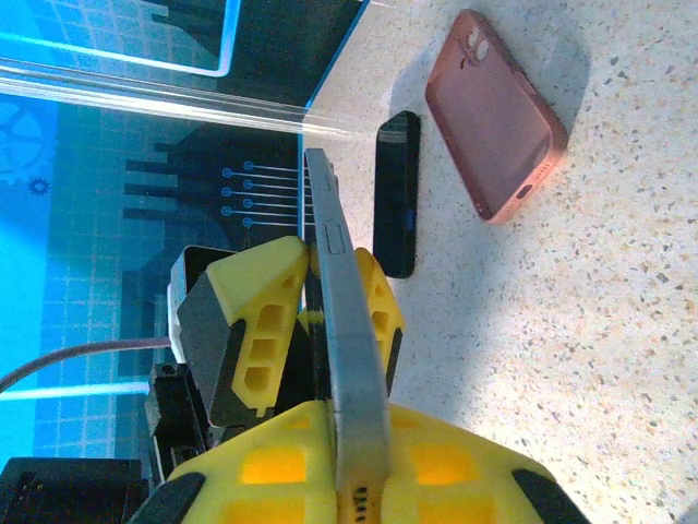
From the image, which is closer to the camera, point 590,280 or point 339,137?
point 590,280

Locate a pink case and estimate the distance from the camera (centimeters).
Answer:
(496, 115), 27.6 centimeters

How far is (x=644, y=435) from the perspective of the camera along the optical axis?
0.18m

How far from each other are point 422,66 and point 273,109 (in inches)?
19.74

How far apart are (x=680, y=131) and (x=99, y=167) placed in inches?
31.73

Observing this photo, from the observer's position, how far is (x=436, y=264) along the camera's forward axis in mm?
344

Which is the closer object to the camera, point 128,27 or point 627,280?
point 627,280

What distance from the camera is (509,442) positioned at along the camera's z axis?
0.851 ft

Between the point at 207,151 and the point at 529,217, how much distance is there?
2.262 ft

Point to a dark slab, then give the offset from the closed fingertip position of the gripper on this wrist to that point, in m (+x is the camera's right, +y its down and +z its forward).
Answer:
(398, 191), offset (0.042, -0.103, 0.296)

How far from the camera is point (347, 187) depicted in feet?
1.82

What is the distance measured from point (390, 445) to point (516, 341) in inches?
8.24

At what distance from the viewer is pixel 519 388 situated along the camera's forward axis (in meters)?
0.25

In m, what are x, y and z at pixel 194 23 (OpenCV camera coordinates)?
(-0.224, -0.349, 0.609)

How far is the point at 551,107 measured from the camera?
0.24m

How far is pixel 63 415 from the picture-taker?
66.8 centimetres

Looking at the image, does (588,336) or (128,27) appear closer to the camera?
(588,336)

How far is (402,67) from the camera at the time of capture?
0.42 metres

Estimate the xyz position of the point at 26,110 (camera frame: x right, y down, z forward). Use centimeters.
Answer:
(-54.0, -25.9, 70.4)
